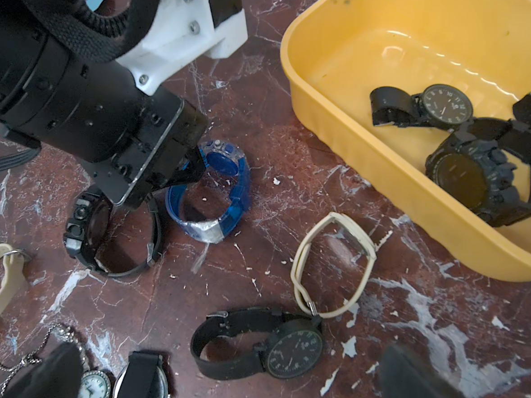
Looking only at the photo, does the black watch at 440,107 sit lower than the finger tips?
no
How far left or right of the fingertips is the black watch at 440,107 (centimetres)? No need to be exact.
17 cm right
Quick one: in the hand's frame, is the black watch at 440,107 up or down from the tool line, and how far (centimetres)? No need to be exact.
3 cm up
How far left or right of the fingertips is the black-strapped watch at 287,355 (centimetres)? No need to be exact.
4 cm right
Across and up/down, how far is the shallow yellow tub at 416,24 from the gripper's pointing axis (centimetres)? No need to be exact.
17 cm right, 8 cm up
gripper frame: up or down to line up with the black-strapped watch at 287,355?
down
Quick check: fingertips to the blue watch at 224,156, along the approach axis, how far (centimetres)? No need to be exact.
approximately 17 cm
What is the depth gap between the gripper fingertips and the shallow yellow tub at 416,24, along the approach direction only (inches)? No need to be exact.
approximately 10 in
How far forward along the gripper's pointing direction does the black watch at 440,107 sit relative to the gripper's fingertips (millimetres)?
approximately 189 mm
